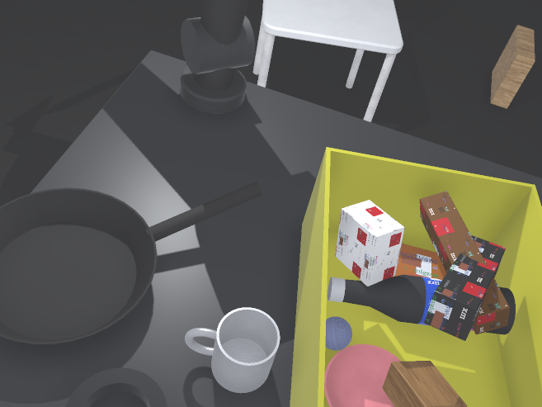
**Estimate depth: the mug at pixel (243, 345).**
Roughly 75.5 cm from the viewpoint.

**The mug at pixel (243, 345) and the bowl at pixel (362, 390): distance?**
Best guess: 16.2 cm.

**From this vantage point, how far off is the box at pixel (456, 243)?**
Roughly 72.4 cm from the viewpoint.

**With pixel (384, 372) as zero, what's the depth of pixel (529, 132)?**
That's about 158.1 cm.

